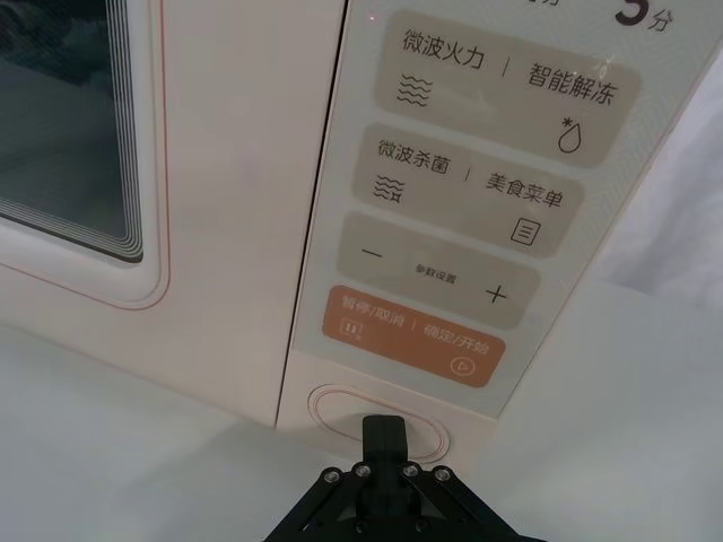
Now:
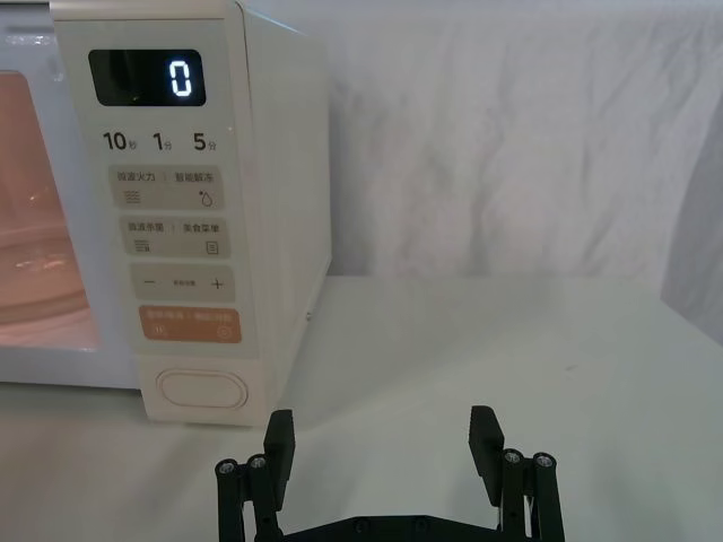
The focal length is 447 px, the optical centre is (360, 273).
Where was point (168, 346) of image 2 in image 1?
[356, 355]
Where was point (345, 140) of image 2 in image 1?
hidden
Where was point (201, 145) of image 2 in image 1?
[636, 12]
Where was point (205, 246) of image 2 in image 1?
[512, 226]
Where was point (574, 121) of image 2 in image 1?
out of view
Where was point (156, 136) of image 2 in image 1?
out of view
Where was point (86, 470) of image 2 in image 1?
[183, 489]
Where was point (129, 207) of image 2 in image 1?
[398, 109]
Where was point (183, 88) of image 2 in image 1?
out of view
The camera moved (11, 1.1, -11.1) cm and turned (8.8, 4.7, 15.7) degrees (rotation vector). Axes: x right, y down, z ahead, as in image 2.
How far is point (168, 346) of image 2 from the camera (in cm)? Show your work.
Match in image 1: (356, 355)
Lens distortion: small
Without the rotation = (356, 355) rotated by (-8.8, -4.7, -15.7) degrees = (352, 431)
Shift in x = 352 - 168 = 184 px
Pixels from centre = 352 - 360 = -8 px
Depth = (focal length * move right - pixels from centre * move ahead) / shift = (447 * 11 - (-8) * (-11.1)) / 184 = (4917 - 88.8) / 184 = 4828.2 / 184 = 26.2 cm
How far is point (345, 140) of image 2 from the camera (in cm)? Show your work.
Match in image 1: hidden, so can't triangulate
Depth by eye ~ 54.9 cm
